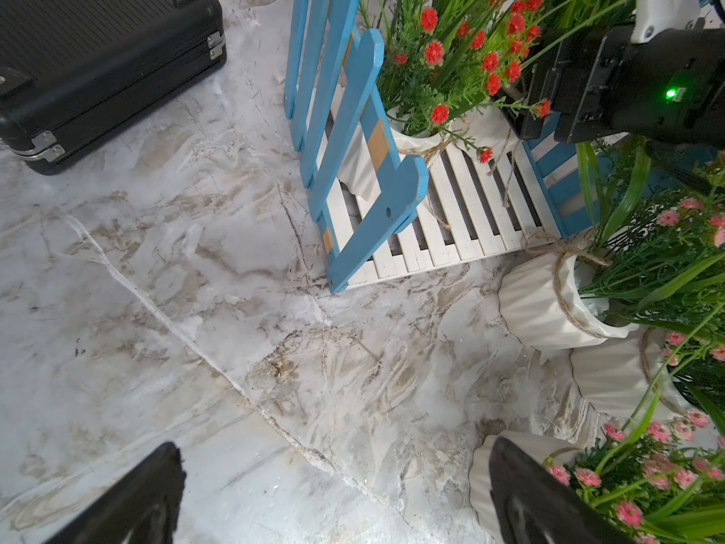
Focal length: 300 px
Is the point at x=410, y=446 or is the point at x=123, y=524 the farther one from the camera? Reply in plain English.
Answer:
The point at x=410, y=446 is the more distant one.
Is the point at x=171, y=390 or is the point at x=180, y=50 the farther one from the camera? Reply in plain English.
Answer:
The point at x=180, y=50 is the more distant one.
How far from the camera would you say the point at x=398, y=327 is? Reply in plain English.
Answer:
The point at x=398, y=327 sits about 29.8 cm away.
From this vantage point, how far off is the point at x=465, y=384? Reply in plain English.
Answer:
Its depth is about 30.4 cm.
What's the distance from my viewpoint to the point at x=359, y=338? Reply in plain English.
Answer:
The camera is 28.2 cm from the point at x=359, y=338.
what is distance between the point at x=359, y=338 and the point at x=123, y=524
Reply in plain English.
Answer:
Close to 22.8 cm.
